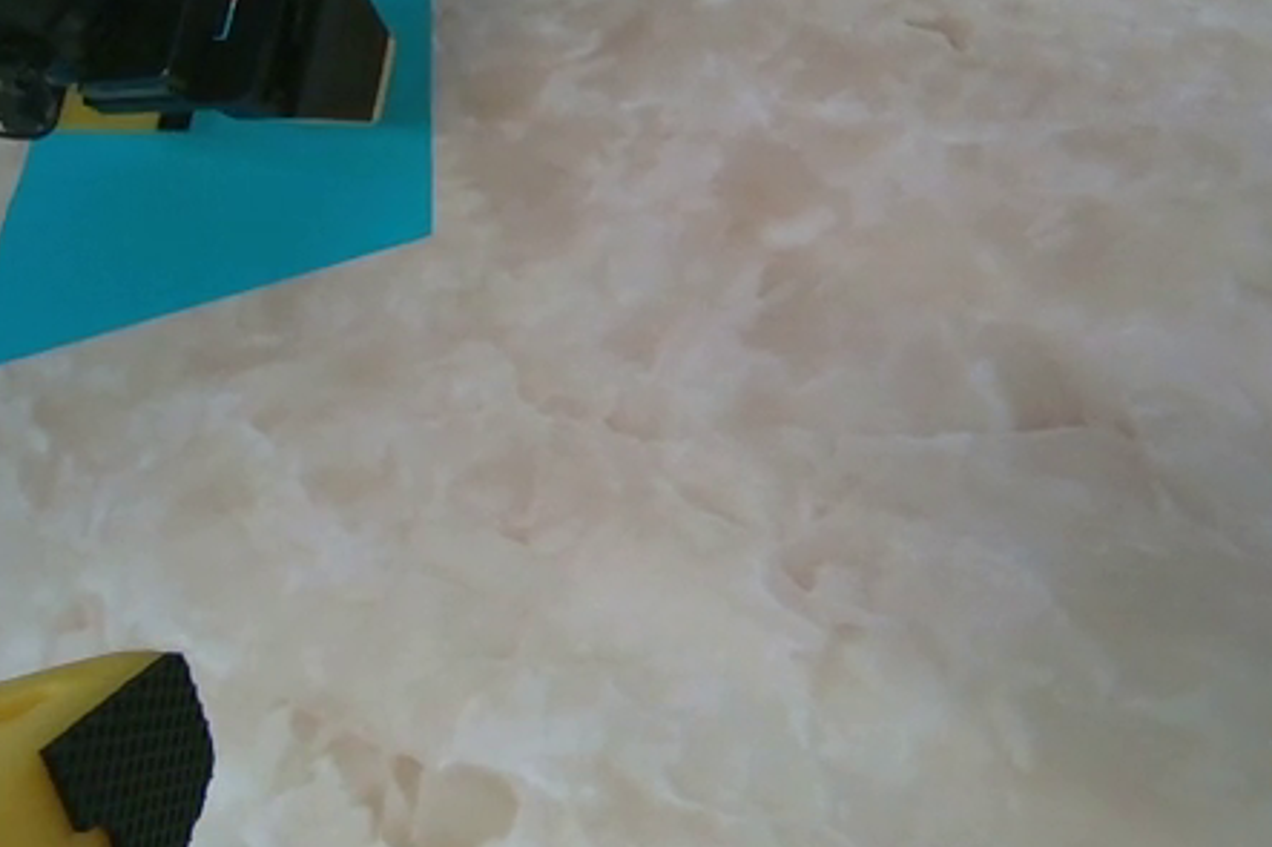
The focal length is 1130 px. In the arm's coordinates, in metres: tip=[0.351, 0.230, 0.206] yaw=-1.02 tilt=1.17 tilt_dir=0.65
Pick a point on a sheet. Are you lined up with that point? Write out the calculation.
Sheet: at (211, 216)
Spot straight below the gripper: below the picture
Offset right in the picture ≈ -0.263 m
Offset up in the picture ≈ 0.285 m
Picture right, in the arm's axes = (cos(yaw), sin(yaw)) = (cos(-1.02), sin(-1.02)) = (0.523, -0.852)
Picture up, in the arm's axes = (-sin(yaw), cos(yaw)) = (0.852, 0.523)
Move = offset right × picture right + offset up × picture up = -0.263 × (0.523, -0.852) + 0.285 × (0.852, 0.523) = (0.105, 0.373) m
Goal = tip + move = (0.351, 0.230) + (0.105, 0.373) = (0.456, 0.603) m
Distance to move = √(0.105² + 0.373²) = 0.387 m
Lined up (within 0.02 m)? 0.387 ≥ 0.02, so no
